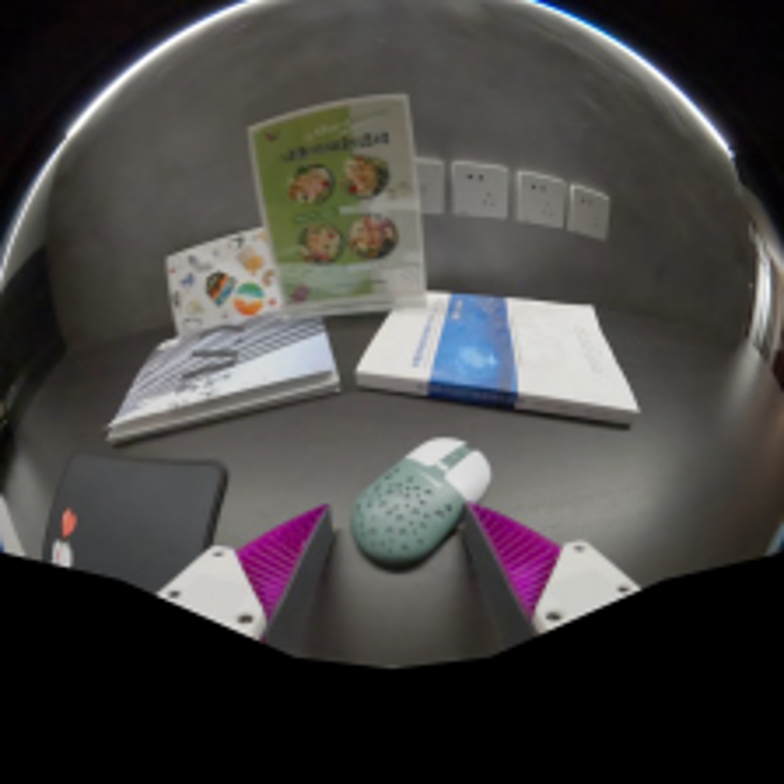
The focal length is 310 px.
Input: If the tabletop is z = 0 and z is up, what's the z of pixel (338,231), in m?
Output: 0.137 meters.
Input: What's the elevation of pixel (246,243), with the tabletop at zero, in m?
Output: 0.132 meters.
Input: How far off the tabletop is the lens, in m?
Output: 0.193 meters.
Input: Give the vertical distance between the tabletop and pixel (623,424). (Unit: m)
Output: 0.000 meters.
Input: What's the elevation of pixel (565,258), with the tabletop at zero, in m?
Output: 0.096 meters.
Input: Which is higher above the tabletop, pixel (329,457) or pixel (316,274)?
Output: Pixel (316,274).
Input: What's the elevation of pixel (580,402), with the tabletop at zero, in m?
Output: 0.020 meters.
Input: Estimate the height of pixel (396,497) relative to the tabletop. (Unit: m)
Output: 0.034 meters.
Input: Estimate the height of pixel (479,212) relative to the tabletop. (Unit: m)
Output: 0.156 meters.
